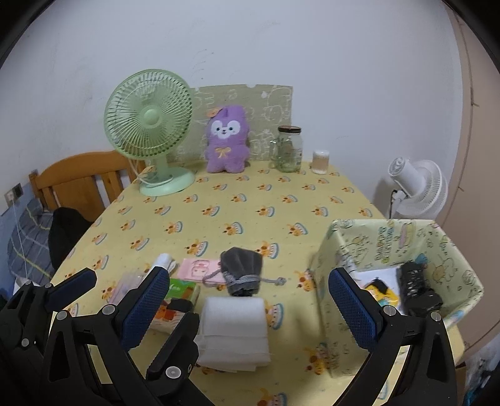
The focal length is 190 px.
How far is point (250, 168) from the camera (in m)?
0.612
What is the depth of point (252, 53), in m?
0.465
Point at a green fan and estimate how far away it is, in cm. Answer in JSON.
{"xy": [148, 111], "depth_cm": 32.1}
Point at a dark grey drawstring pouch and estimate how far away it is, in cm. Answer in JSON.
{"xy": [240, 264], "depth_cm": 22.1}
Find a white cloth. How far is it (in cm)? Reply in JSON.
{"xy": [231, 339], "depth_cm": 16.0}
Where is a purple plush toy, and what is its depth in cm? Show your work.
Pixel: (226, 151)
Opposite edges: (207, 139), (246, 139)
Span in the image = 246 - 207 = 39 px
Physical span ~ 11.7 cm
Distance from the camera = focal length * physical span / span in the image = 190 * 11.7 / 39 = 57.0 cm
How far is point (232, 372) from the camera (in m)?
0.145
